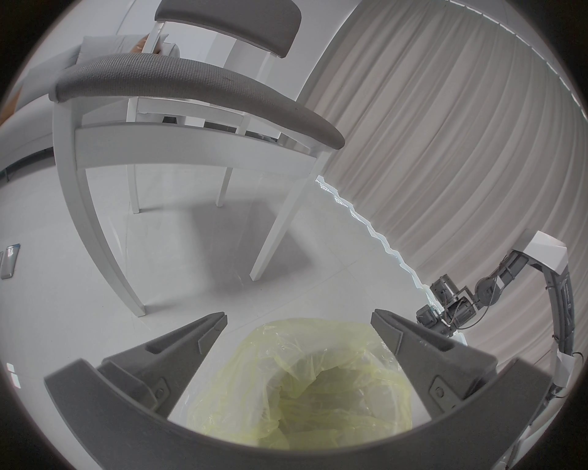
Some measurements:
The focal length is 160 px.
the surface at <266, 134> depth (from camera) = 174.3 centimetres
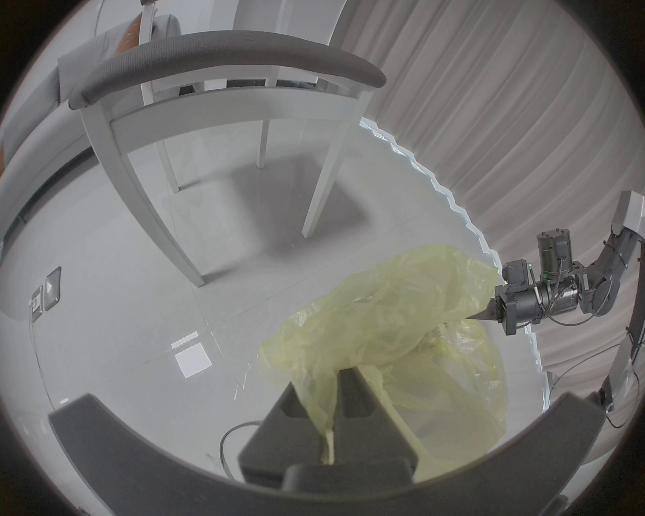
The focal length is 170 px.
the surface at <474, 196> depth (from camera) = 89.6 centimetres
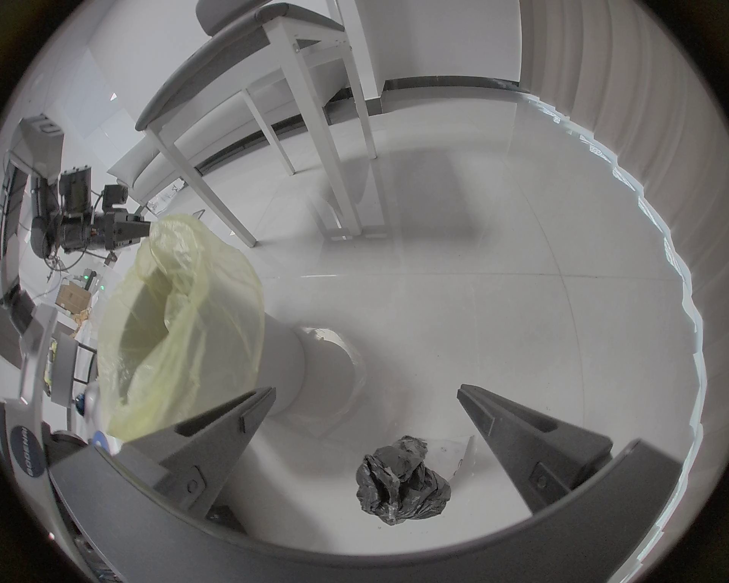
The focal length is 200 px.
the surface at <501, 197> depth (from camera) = 40.3 centimetres
